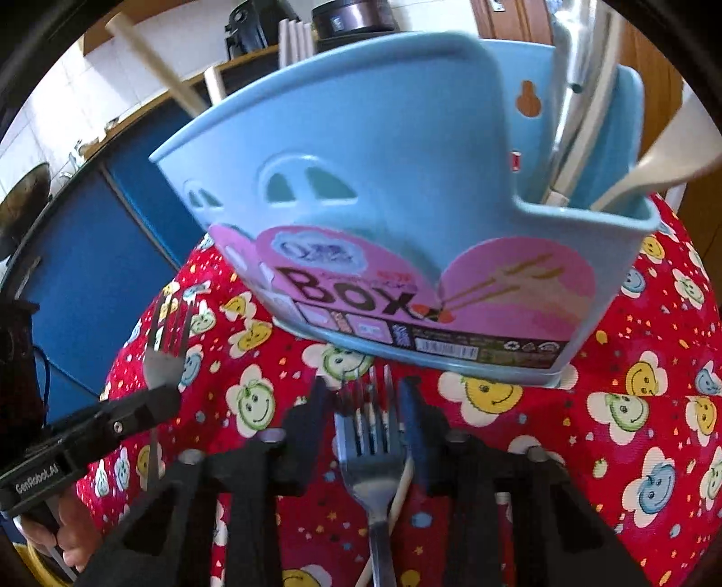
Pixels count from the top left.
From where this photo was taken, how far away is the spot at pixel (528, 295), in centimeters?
6.8 centimeters
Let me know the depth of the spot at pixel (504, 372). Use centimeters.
10.8 centimeters
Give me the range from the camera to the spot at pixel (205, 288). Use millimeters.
249 millimeters
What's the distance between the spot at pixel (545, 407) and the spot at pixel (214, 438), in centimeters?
18.0 centimeters
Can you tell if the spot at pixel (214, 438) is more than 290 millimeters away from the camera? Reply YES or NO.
NO
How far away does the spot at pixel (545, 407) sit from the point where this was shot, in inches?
3.8 inches
